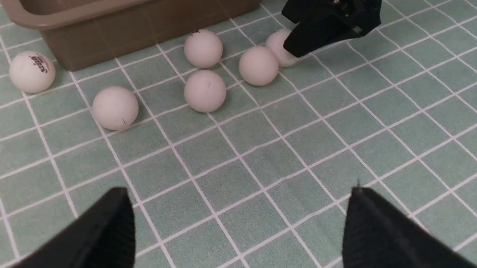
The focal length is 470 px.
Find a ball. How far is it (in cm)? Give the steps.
Position in the image: (32, 67)
Endpoints: (32, 51), (32, 93)
Size in the image = 93 - 51 = 42 px
Actual size ≈ 4.0 cm
Depth = focal length × actual size / size in the image = 470 × 4.0 / 42 = 44.8 cm
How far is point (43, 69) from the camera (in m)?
0.44
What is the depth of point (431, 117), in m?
0.48
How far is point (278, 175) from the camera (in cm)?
41.3
